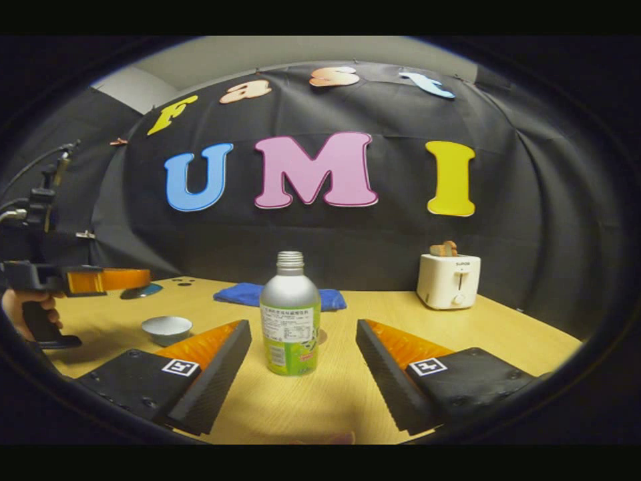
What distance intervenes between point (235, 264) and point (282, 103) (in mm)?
653

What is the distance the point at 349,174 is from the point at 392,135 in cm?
20.7

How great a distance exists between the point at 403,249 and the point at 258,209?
0.468 meters

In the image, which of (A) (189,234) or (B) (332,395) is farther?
(A) (189,234)

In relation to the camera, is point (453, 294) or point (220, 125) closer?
point (453, 294)

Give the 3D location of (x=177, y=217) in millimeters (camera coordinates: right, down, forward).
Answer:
(-508, -98, 628)

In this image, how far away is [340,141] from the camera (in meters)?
0.572

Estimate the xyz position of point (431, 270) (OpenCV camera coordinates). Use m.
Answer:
(0.286, 0.084, 0.489)

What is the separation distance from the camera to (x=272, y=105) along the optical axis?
22.83 inches

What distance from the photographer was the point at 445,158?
0.538 m

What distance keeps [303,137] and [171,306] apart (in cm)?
65.2

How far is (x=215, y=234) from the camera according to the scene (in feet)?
2.154

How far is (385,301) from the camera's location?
54.4cm

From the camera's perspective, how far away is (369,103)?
54.8cm

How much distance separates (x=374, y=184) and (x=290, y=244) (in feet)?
1.066

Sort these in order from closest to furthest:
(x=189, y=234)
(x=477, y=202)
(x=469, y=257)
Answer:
(x=469, y=257)
(x=477, y=202)
(x=189, y=234)

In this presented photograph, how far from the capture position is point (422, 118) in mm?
532

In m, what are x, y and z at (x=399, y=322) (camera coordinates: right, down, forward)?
(0.169, 0.192, 0.392)

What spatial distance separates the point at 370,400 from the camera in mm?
159

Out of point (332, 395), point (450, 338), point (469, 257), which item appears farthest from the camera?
point (469, 257)

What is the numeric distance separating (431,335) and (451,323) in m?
0.080

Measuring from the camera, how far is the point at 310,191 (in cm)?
60.5

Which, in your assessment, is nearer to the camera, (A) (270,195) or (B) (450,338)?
(B) (450,338)
